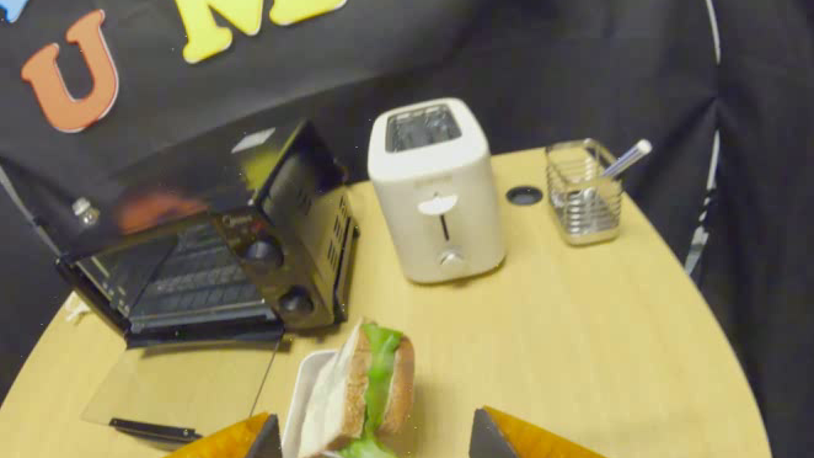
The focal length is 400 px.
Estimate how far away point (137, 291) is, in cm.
49.4
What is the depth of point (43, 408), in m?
0.518
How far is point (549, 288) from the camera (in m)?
0.398
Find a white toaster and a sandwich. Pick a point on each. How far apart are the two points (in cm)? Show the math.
White toaster: pixel (428, 164), depth: about 37.1 cm
Sandwich: pixel (362, 394), depth: about 24.0 cm
Difference in the image plane: about 21.5 cm
Depth difference = 37.1 - 24.0 = 13.1 cm
Total distance = sqrt(difference in the image plane^2 + depth difference^2) = sqrt(21.5^2 + 13.1^2) = 25.2 cm
